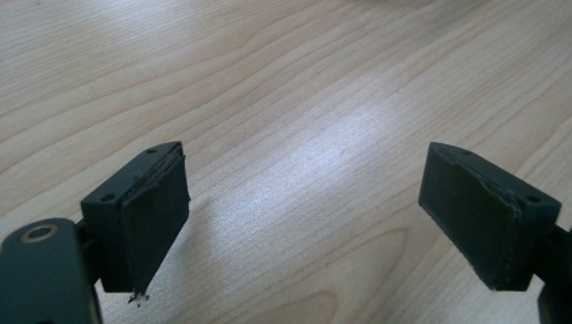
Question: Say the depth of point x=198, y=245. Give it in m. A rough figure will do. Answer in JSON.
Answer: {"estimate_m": 0.11}

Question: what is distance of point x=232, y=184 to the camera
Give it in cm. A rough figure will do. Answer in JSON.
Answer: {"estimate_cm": 12}

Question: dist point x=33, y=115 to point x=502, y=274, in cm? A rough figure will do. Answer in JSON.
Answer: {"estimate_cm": 18}

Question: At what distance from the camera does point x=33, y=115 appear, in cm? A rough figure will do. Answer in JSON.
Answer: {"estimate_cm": 13}

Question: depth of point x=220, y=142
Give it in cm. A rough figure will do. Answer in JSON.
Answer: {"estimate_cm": 13}

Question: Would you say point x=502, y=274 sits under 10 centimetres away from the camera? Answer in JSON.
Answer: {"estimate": true}

